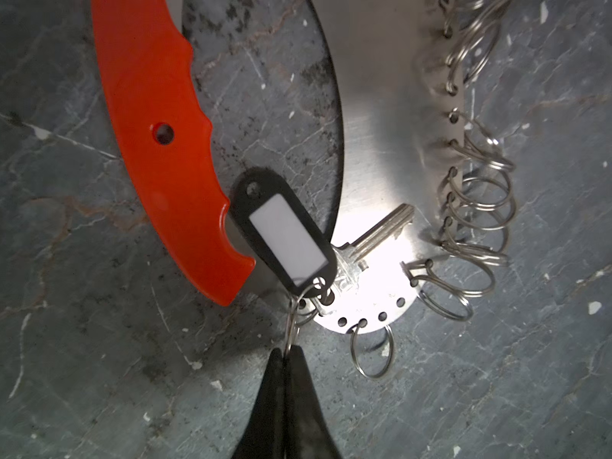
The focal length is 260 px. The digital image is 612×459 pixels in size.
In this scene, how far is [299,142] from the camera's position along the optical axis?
0.306 ft

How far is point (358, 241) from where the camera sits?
106 millimetres

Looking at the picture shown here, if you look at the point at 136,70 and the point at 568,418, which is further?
the point at 568,418

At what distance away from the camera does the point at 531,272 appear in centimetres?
12.9

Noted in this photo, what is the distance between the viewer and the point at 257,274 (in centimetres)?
10.0

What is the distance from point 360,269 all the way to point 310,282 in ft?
0.072

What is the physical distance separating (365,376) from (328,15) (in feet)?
0.446

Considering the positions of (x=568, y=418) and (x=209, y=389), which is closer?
(x=209, y=389)

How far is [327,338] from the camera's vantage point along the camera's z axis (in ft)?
0.369

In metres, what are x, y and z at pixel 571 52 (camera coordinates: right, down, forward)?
(0.108, -0.068, 0.111)

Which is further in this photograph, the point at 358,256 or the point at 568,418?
the point at 568,418

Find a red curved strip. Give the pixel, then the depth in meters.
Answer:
[166, 139], 0.082 meters

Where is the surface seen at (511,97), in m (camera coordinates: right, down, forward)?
(0.083, -0.050, 0.109)

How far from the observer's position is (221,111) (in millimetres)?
85

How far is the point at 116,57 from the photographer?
2.88 inches

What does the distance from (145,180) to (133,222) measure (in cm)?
1.6

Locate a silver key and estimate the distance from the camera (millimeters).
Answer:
[377,239], 108 millimeters

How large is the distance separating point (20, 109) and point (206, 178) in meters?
0.059

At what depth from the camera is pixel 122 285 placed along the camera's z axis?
9.0 cm

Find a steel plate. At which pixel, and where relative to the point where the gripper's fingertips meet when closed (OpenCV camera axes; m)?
(377, 139), offset (0.034, -0.079, 0.003)
